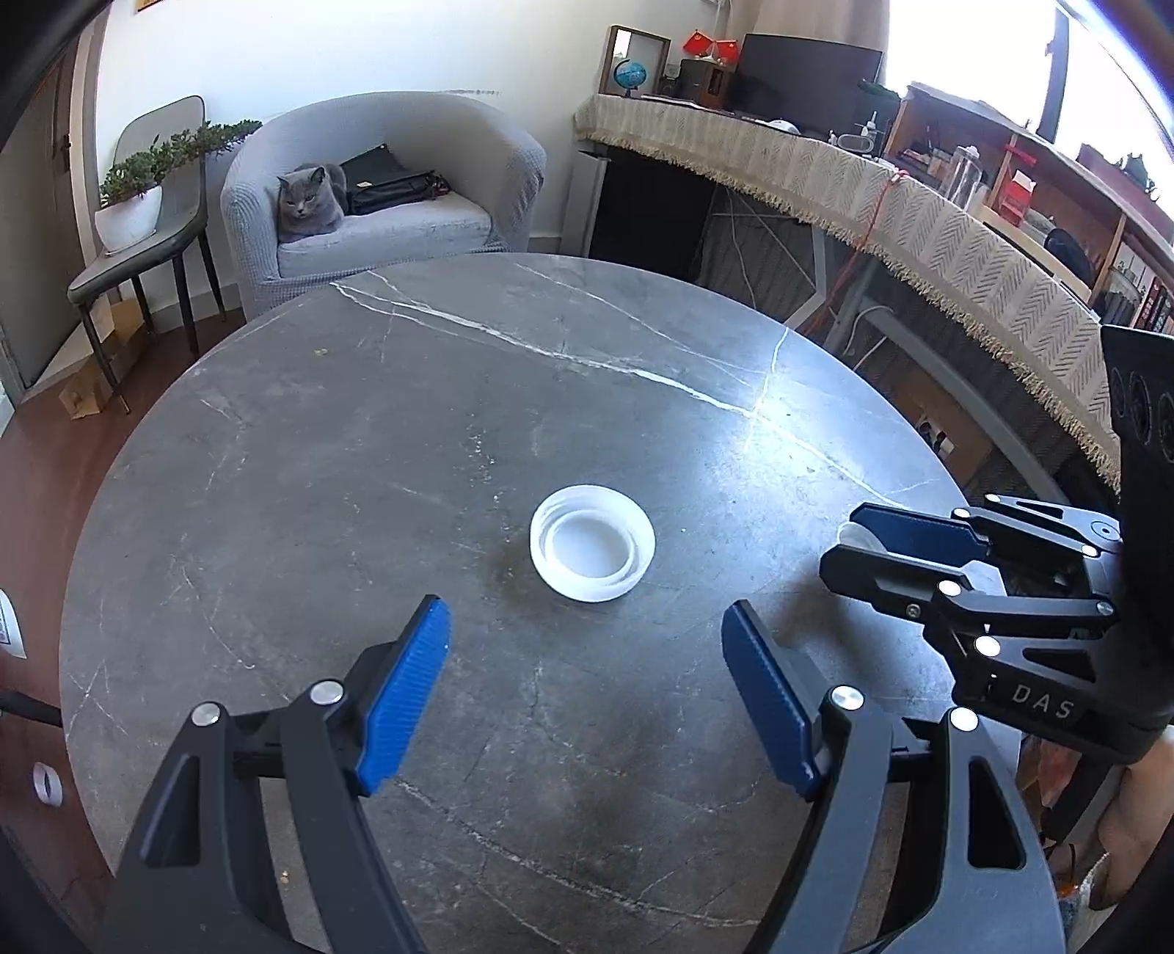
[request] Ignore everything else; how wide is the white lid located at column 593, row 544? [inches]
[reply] It's about 1.6 in across.
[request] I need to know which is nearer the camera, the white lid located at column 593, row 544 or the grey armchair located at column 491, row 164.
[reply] Should be the white lid.
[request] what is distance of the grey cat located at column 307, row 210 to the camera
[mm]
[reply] It's roughly 630 mm from the lens.
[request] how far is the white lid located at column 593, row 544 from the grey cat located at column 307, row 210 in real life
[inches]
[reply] Around 35.8 in.
